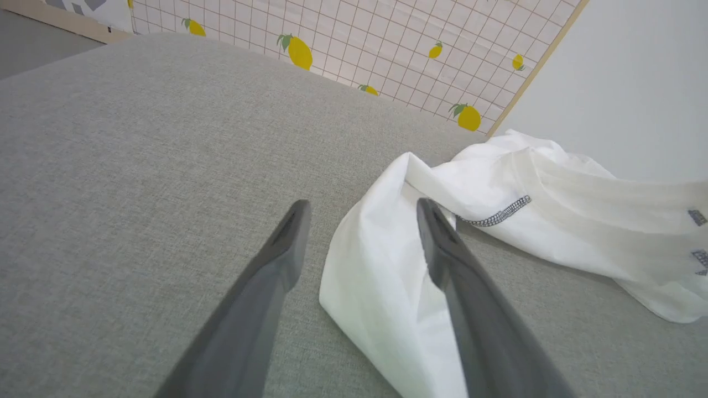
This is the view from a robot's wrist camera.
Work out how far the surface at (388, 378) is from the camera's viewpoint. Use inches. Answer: I'd say 5 in.
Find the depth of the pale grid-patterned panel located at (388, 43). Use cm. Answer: 80 cm from the camera.
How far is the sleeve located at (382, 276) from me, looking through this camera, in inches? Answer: 6 in.
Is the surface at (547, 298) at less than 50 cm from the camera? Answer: yes
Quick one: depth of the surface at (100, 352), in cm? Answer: Depth: 11 cm.
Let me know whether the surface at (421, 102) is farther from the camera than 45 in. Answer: no
